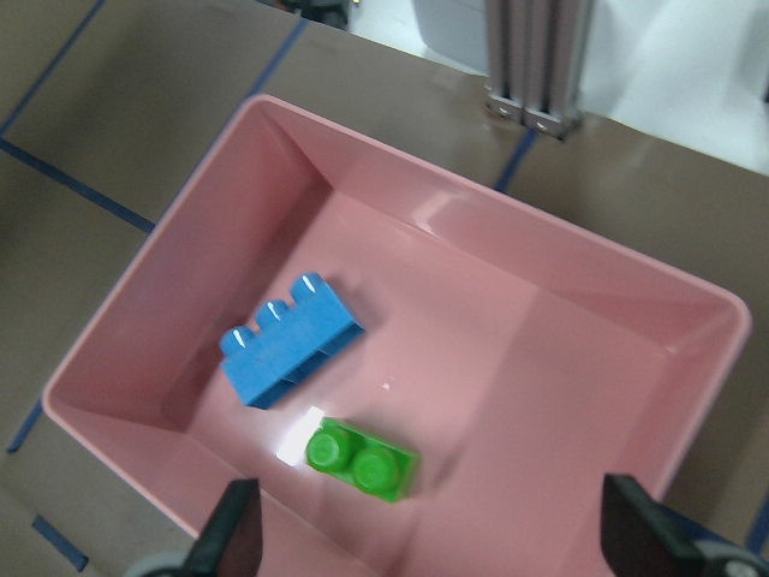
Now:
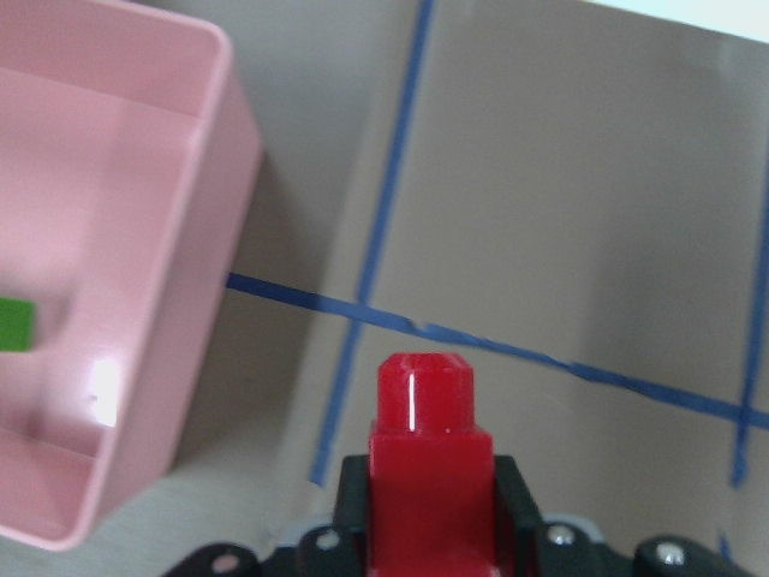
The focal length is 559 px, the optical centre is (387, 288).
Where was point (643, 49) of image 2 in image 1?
out of view
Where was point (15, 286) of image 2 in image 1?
[407, 436]
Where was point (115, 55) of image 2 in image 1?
[572, 270]
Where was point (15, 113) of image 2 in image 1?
[434, 279]
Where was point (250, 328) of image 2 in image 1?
hidden
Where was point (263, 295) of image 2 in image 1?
hidden
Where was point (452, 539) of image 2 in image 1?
out of view
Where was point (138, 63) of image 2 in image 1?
[593, 281]
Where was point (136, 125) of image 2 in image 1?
[544, 315]
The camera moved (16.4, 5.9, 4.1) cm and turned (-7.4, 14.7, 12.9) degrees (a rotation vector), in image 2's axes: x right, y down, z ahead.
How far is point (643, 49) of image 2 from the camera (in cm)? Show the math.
Match in image 1: out of view, so can't triangulate
Depth ≈ 35.7 cm
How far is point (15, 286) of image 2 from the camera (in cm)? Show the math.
Match in image 1: (407, 436)
Lens distortion: small
Corrected for the turn = (407, 436) rotated by (7.4, -14.7, -12.9) degrees = (289, 371)
Shift in x = 289 − 15 = 274 px
Pixels from centre = 289 − 387 = -98 px
Depth = (focal length × move right − pixels from centre × move ahead) / shift = (559 × 16.4 − (-98) × 4.1) / 274 = (9167.6 − (-401.8)) / 274 = 9569.4 / 274 = 34.9 cm
